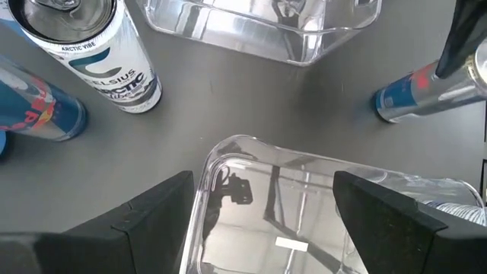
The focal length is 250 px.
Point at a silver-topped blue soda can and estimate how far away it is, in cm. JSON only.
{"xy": [421, 94], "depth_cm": 26.2}
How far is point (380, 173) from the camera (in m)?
0.325
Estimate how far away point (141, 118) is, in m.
0.286
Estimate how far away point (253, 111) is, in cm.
30.8
